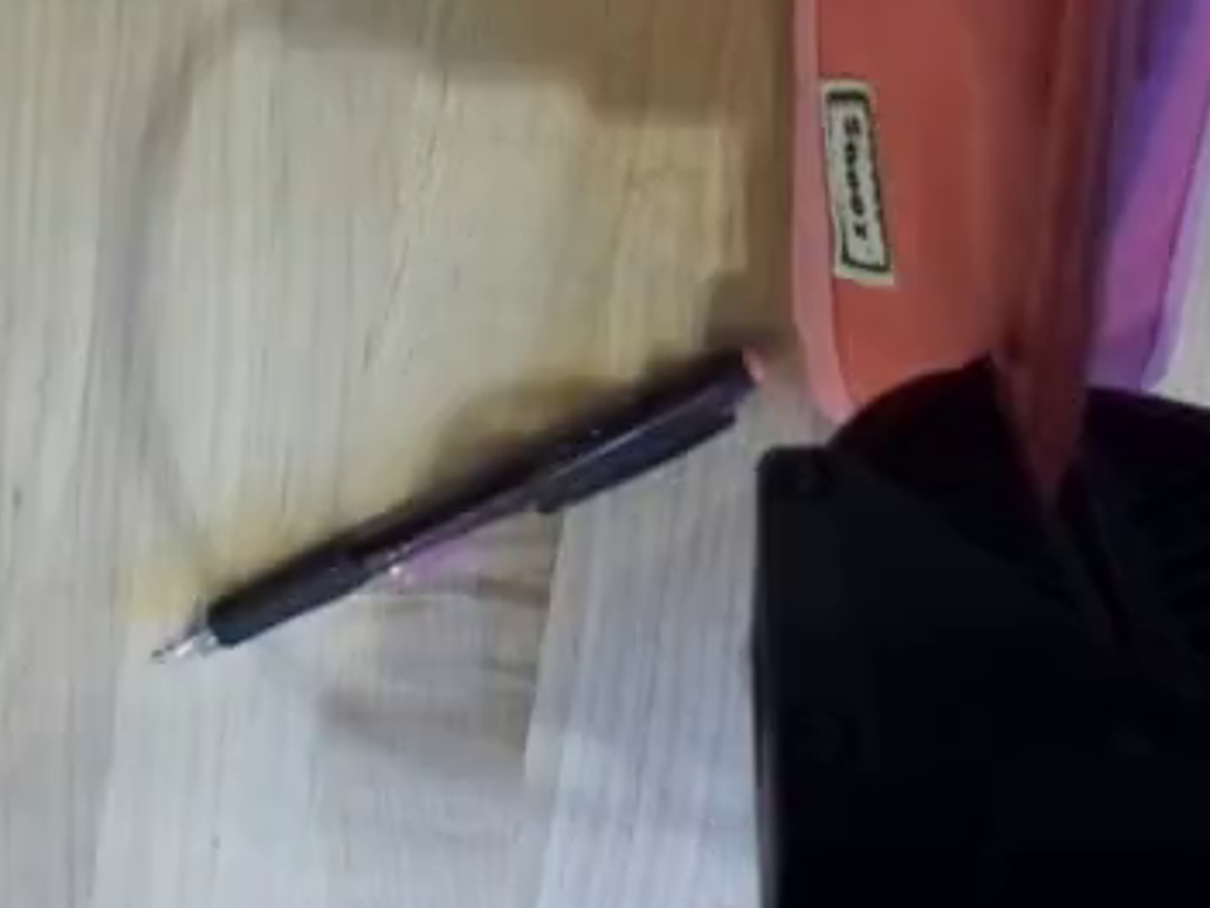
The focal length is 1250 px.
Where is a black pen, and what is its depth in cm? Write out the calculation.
Pixel: (668, 414)
Endpoints: (172, 659), (752, 375)
Size in the image = sqrt((752 - 172)^2 + (659 - 375)^2) = 646 px
True size ≈ 14.4 cm
Distance from the camera = focal length * true size / size in the image = 1250 * 14.4 / 646 = 27.9 cm
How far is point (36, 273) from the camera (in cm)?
26.6
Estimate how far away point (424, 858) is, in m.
0.285
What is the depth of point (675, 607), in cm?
27.9
